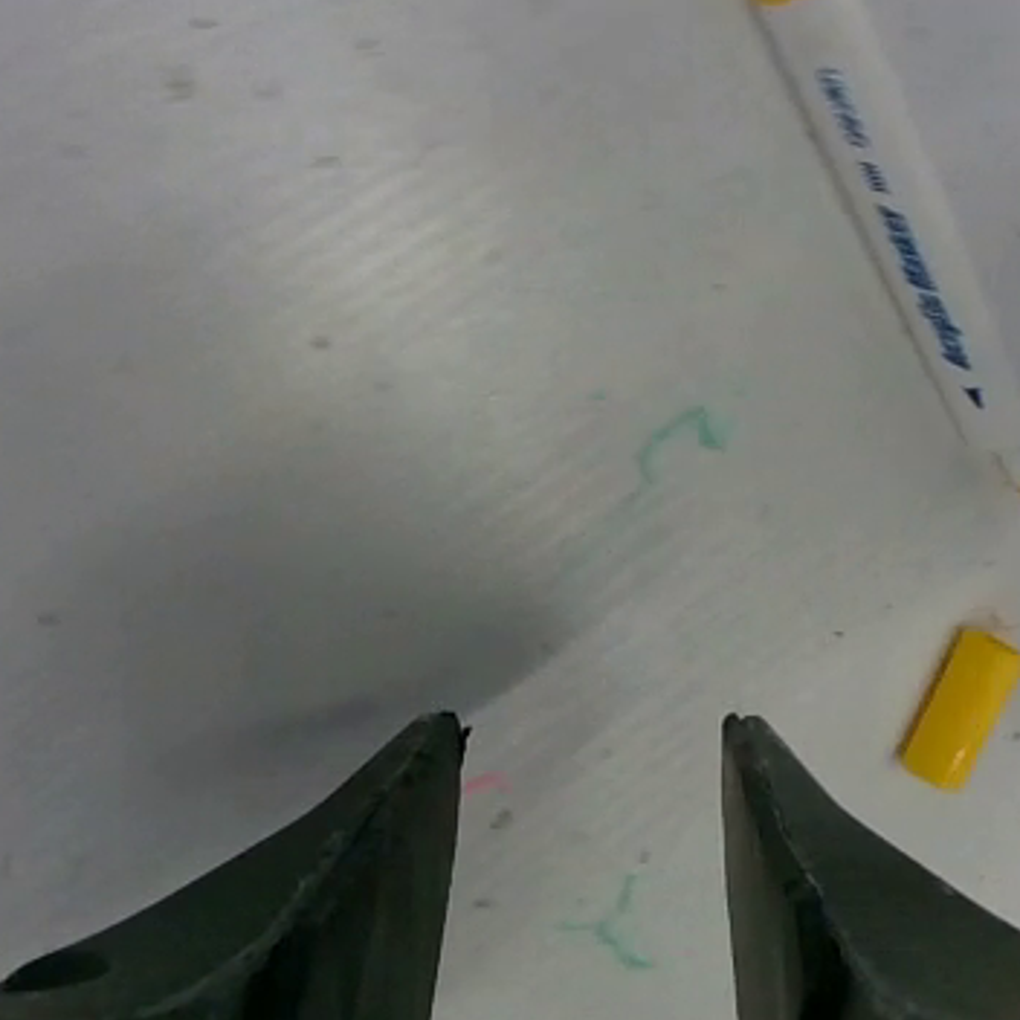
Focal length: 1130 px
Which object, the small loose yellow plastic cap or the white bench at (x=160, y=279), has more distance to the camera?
The small loose yellow plastic cap.

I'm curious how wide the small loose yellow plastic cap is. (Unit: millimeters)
Around 16mm.

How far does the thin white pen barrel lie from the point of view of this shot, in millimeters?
Around 162mm.

